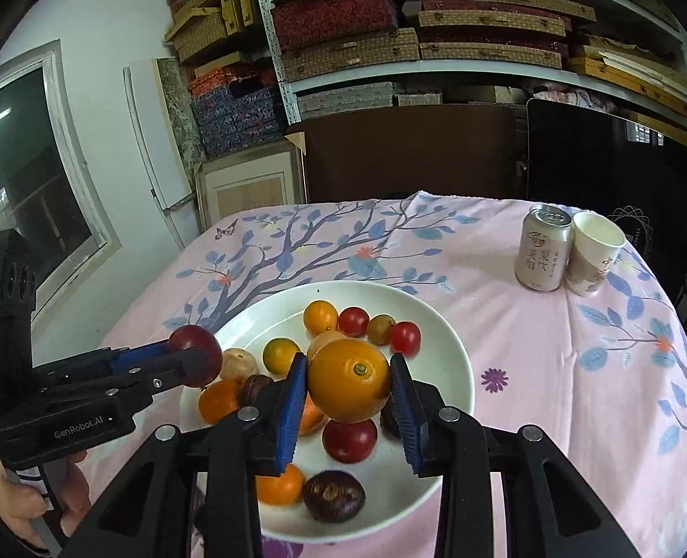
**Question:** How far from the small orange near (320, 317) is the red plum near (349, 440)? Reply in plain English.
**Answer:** Around 133 millimeters.

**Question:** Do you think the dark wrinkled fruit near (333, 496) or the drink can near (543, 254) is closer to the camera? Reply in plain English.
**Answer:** The nearer one is the dark wrinkled fruit.

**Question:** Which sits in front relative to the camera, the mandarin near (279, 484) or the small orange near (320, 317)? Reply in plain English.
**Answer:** That would be the mandarin.

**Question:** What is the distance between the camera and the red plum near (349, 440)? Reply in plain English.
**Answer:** It's 166 millimeters away.

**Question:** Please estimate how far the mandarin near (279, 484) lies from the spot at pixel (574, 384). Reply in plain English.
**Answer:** Around 258 millimeters.

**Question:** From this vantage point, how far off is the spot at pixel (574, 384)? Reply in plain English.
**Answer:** Looks like 180 millimeters.

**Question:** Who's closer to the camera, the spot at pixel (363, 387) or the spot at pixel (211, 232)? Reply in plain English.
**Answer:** It looks like the spot at pixel (363, 387) is nearer.

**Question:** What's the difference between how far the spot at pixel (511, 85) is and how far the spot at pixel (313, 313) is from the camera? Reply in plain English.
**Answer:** Something like 482 millimeters.

